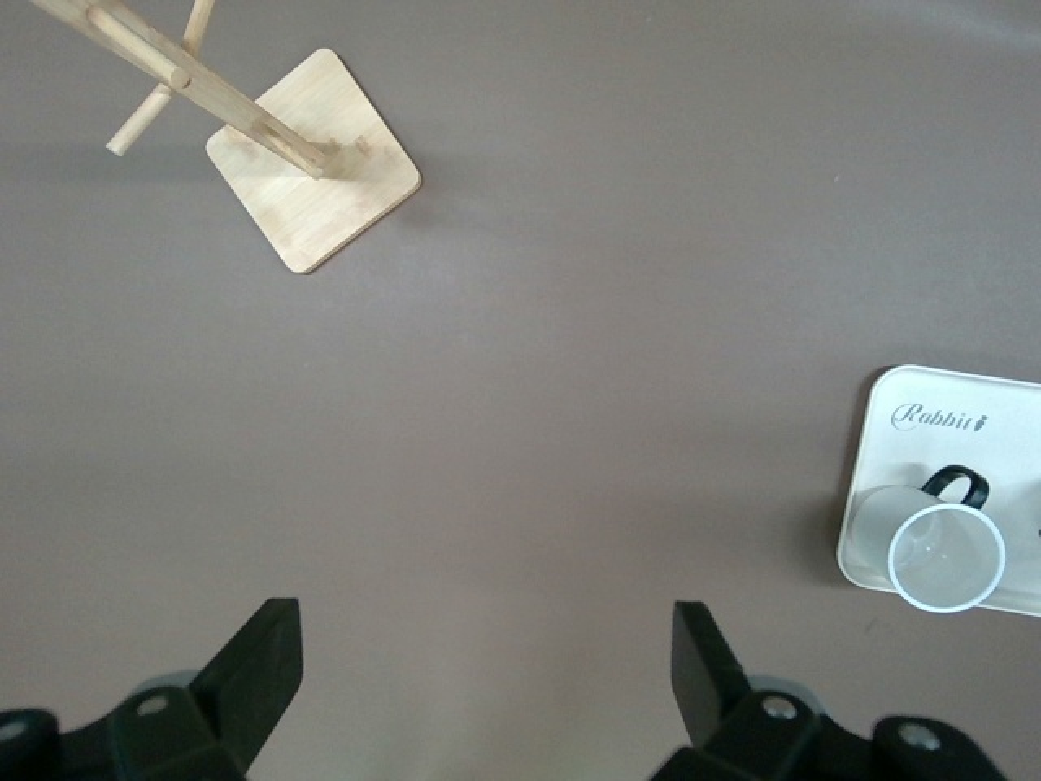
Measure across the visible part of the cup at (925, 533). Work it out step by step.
Actual span ≈ 11.2 cm
Edge pixels: (911, 487), (951, 612)
Apparent span = √((951 - 911)² + (612 - 487)²) = 131 px
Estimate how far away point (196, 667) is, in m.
0.685
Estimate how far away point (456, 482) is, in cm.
64.5
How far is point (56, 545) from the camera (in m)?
0.682
